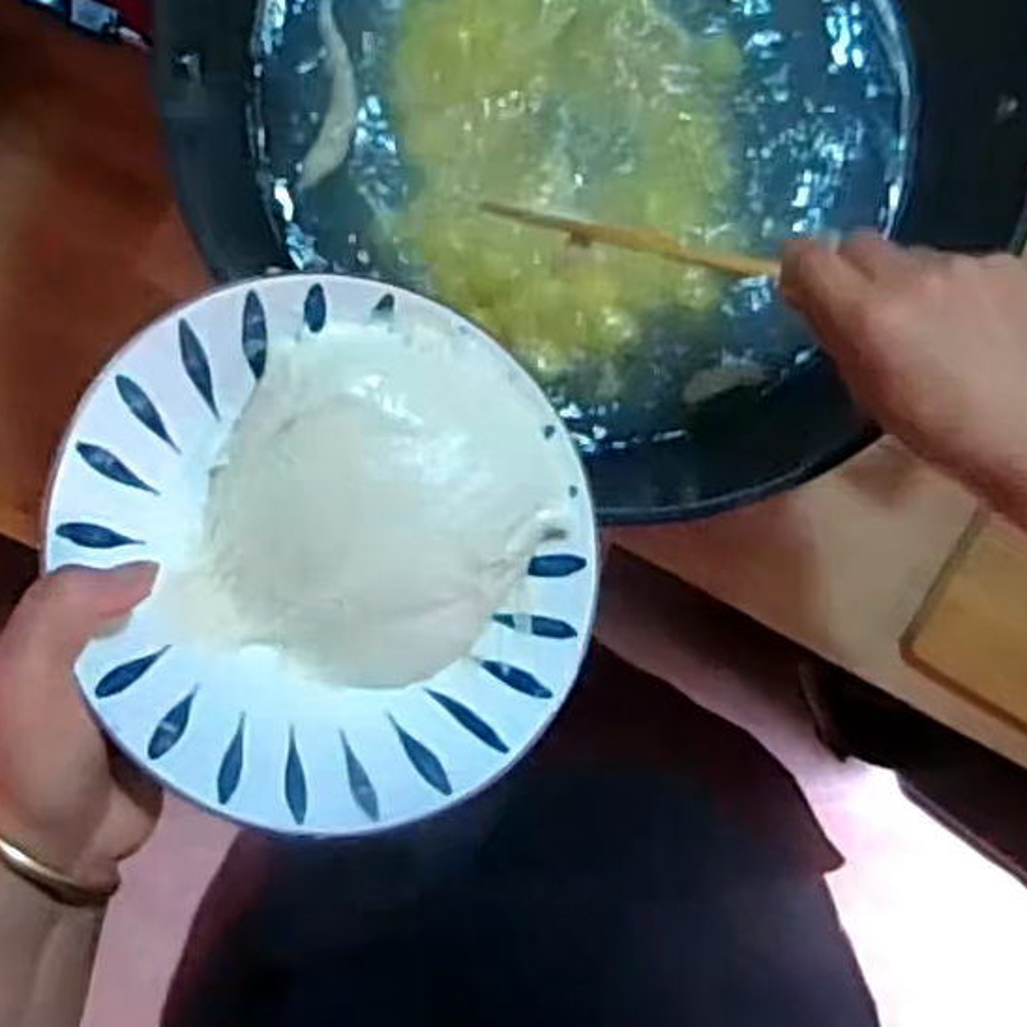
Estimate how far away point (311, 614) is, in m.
0.380
